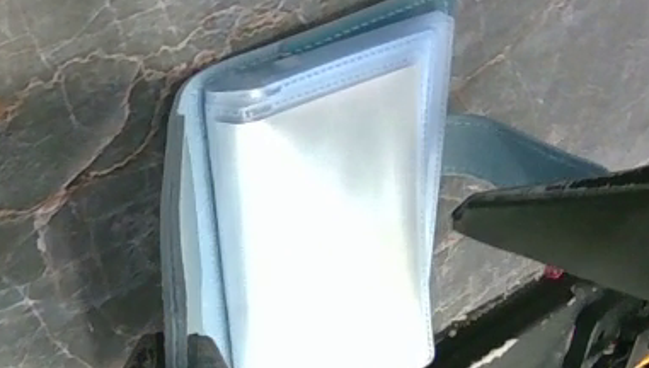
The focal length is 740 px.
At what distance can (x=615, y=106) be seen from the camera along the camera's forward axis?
31.8 centimetres

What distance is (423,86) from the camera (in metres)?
0.199

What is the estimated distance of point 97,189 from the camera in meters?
0.158

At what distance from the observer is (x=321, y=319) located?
20.7cm

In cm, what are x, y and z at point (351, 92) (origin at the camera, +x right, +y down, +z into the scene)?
(0.6, -2.2, 18.7)

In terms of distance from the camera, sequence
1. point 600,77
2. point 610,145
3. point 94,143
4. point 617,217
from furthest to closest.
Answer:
1. point 610,145
2. point 600,77
3. point 617,217
4. point 94,143

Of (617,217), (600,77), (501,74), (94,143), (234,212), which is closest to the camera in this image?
(94,143)

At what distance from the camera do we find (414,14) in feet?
0.663

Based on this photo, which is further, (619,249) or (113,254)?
(619,249)

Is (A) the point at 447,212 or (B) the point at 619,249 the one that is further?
(A) the point at 447,212

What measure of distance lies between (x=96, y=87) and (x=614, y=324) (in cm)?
32.1

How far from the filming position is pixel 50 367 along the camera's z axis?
165 mm

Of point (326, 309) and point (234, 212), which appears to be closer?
point (234, 212)

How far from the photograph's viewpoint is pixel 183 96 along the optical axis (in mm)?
162

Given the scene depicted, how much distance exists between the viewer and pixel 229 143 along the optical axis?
0.170 meters

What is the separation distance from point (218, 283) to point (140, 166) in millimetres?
39

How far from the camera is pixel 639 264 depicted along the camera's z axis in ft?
0.697

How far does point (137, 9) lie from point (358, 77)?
59 millimetres

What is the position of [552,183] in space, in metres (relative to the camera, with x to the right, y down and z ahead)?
(0.062, 0.001, 0.222)

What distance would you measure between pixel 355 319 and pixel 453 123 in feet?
0.225

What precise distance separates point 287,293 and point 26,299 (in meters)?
0.070

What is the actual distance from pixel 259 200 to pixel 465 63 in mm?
87

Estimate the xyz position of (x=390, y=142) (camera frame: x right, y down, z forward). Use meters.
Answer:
(0.016, -0.010, 0.198)
